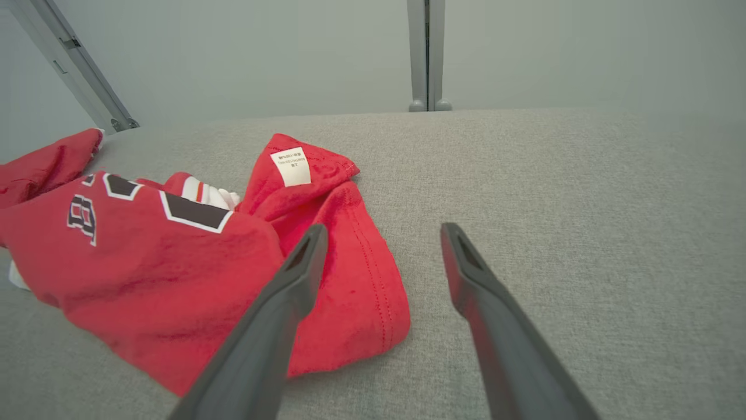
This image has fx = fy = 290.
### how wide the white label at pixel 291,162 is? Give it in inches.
Somewhere near 0.9 in.

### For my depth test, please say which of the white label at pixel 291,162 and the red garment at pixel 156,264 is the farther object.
My answer is the white label.

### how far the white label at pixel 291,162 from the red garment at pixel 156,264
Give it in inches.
About 4.4 in.

